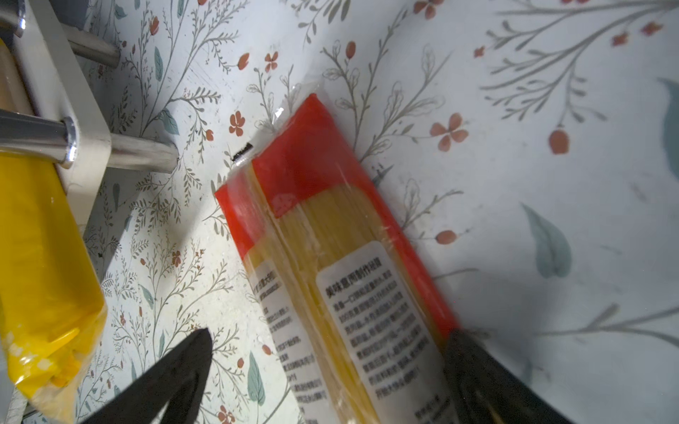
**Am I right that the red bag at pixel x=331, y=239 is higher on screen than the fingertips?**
Yes.

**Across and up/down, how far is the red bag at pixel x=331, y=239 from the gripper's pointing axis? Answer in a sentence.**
It's 0.003 meters to the right and 0.032 meters up in the gripper's frame.

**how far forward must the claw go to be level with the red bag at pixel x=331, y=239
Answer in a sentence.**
In the pointing direction, the distance still to close between the jaws and the red bag at pixel x=331, y=239 is 0.022 meters.

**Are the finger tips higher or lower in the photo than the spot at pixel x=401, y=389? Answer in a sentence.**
The finger tips are higher in the photo.

